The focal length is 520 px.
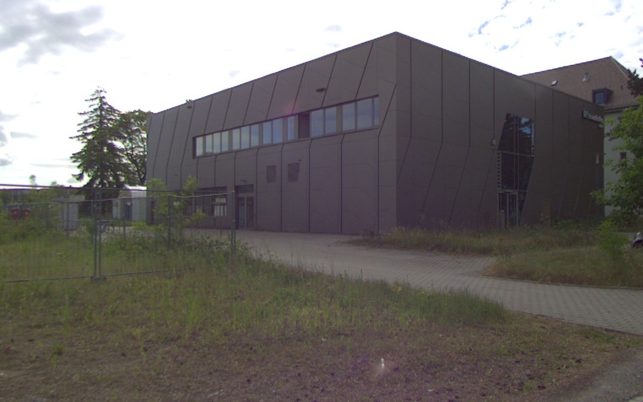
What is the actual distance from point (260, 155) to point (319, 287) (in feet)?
85.7

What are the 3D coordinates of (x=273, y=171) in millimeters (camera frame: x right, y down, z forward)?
(-3118, -1830, 33480)

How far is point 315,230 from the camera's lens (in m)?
30.1

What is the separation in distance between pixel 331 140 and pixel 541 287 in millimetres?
20047

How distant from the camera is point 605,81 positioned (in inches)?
2328

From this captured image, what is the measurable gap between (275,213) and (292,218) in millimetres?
1718

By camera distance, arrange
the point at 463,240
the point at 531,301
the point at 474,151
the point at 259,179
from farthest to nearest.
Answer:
1. the point at 259,179
2. the point at 474,151
3. the point at 463,240
4. the point at 531,301

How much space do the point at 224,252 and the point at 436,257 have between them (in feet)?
21.7

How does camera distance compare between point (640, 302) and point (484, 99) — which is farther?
point (484, 99)

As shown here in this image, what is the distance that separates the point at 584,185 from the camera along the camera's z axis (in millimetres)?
41214

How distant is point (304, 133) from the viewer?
118 feet

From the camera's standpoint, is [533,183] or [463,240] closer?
[463,240]

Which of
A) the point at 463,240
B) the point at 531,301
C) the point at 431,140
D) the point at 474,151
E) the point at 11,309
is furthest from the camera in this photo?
the point at 474,151

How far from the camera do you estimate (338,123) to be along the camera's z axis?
29321mm

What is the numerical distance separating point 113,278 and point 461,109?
23.5 metres

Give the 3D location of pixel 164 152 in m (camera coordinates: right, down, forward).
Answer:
(-13.77, -4.06, 45.35)

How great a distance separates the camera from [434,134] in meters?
28.1

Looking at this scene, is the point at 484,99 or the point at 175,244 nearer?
the point at 175,244

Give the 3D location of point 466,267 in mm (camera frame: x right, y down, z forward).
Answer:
(3752, 1661, 13528)

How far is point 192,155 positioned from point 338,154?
55.3 feet

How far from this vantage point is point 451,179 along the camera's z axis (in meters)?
29.0

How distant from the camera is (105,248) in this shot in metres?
16.1

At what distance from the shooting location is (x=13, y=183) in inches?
394
